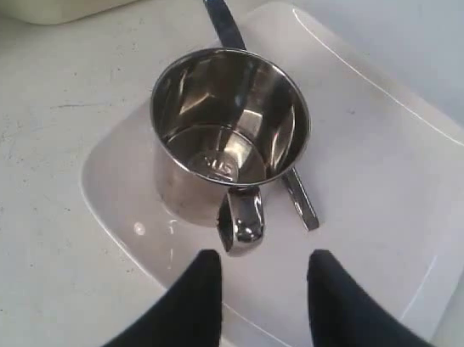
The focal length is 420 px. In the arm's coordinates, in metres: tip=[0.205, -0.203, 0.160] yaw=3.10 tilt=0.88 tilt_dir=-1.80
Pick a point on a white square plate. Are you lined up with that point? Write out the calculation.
White square plate: at (387, 195)
Spot straight below the gripper: (207, 337)
Offset right in the image ≈ 0.125 m
Offset up in the image ≈ 0.099 m
Image right, in the arm's axes = (cos(yaw), sin(yaw)) = (cos(3.10), sin(3.10)) = (-0.999, 0.042)
Image up, in the arm's axes = (-sin(yaw), cos(yaw)) = (-0.042, -0.999)
Move = offset right * image right + offset up * image up = 0.125 * (-0.999, 0.042) + 0.099 * (-0.042, -0.999) = (-0.129, -0.094) m
Goal = tip + move = (0.205, -0.203) + (-0.129, -0.094) = (0.076, -0.297) m
Distance to move = sqrt((-0.129)^2 + (-0.094)^2) = 0.160 m
Lined up (within 0.02 m)? 0.160 >= 0.02, so no
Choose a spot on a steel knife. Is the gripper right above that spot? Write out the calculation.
Steel knife: at (223, 23)
Spot straight below the gripper: (207, 337)
Offset right in the image ≈ -0.005 m (as if seen from straight overhead; perspective puts the point's pixel right of the landing spot)
Offset up in the image ≈ 0.227 m
Image right, in the arm's axes = (cos(yaw), sin(yaw)) = (cos(3.10), sin(3.10)) = (-0.999, 0.042)
Image up, in the arm's axes = (-sin(yaw), cos(yaw)) = (-0.042, -0.999)
Move = offset right * image right + offset up * image up = -0.005 * (-0.999, 0.042) + 0.227 * (-0.042, -0.999) = (-0.005, -0.227) m
Goal = tip + move = (0.205, -0.203) + (-0.005, -0.227) = (0.200, -0.430) m
Distance to move = sqrt((-0.005)^2 + (-0.227)^2) = 0.227 m
Lined up (within 0.02 m)? 0.227 >= 0.02, so no
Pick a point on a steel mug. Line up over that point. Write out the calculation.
Steel mug: at (226, 137)
Spot straight below the gripper: (207, 337)
Offset right in the image ≈ 0.003 m
Offset up in the image ≈ 0.125 m
Image right, in the arm's axes = (cos(yaw), sin(yaw)) = (cos(3.10), sin(3.10)) = (-0.999, 0.042)
Image up, in the arm's axes = (-sin(yaw), cos(yaw)) = (-0.042, -0.999)
Move = offset right * image right + offset up * image up = 0.003 * (-0.999, 0.042) + 0.125 * (-0.042, -0.999) = (-0.008, -0.125) m
Goal = tip + move = (0.205, -0.203) + (-0.008, -0.125) = (0.197, -0.328) m
Distance to move = sqrt((-0.008)^2 + (-0.125)^2) = 0.125 m
Lined up already (within 0.02 m)? 0.125 >= 0.02, so no
